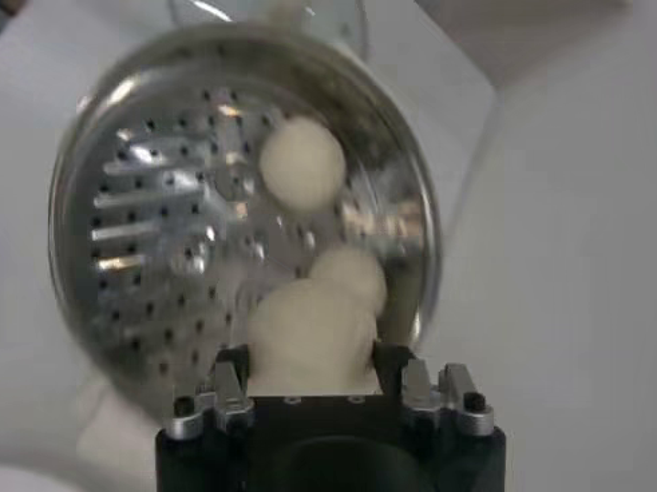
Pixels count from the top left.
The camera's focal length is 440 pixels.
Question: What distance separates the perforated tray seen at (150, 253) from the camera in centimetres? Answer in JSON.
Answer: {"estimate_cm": 32.7}

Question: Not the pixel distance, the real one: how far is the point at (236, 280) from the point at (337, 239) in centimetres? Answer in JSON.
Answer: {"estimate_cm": 10.8}

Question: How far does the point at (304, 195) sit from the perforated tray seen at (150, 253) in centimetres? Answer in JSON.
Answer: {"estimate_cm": 13.1}

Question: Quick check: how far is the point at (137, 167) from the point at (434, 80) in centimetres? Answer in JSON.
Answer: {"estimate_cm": 54.9}

